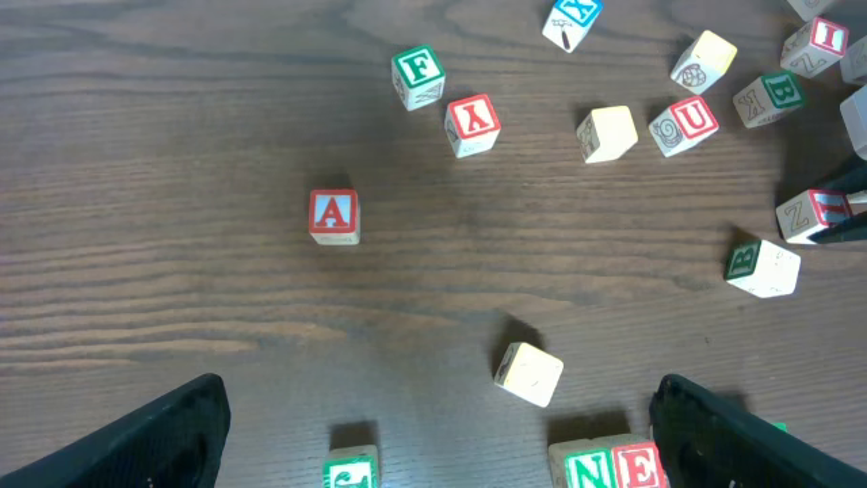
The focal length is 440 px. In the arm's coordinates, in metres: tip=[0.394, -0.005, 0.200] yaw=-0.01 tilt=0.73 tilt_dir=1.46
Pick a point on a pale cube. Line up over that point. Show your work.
Pale cube: pixel (606, 133)
Spot straight below the gripper: (404, 377)
Offset right in the picture ≈ 0.138 m
Offset up in the picture ≈ 0.169 m
Picture right, in the arm's axes = (cos(yaw), sin(yaw)) = (cos(-0.01), sin(-0.01)) = (1.000, -0.010)
Picture up, in the arm's axes = (-sin(yaw), cos(yaw)) = (0.010, 1.000)
Move = offset right × picture right + offset up × picture up = 0.138 × (1.000, -0.010) + 0.169 × (0.010, 1.000) = (0.140, 0.168) m
Goal = tip + move = (0.394, -0.005) + (0.140, 0.168) = (0.534, 0.163) m
Distance to move = √(0.140² + 0.168²) = 0.219 m
Lined up before moving (within 0.02 m)? 0.219 ≥ 0.02, so no
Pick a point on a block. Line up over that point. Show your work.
Block: pixel (706, 60)
Spot straight below the gripper: (404, 377)
Offset right in the picture ≈ 0.225 m
Offset up in the picture ≈ 0.238 m
Picture right, in the arm's axes = (cos(yaw), sin(yaw)) = (cos(-0.01), sin(-0.01)) = (1.000, -0.010)
Picture up, in the arm's axes = (-sin(yaw), cos(yaw)) = (0.010, 1.000)
Move = offset right × picture right + offset up × picture up = 0.225 × (1.000, -0.010) + 0.238 × (0.010, 1.000) = (0.227, 0.236) m
Goal = tip + move = (0.394, -0.005) + (0.227, 0.236) = (0.621, 0.231) m
Distance to move = √(0.227² + 0.236²) = 0.327 m
Lined up before moving (within 0.02 m)? 0.327 ≥ 0.02, so no
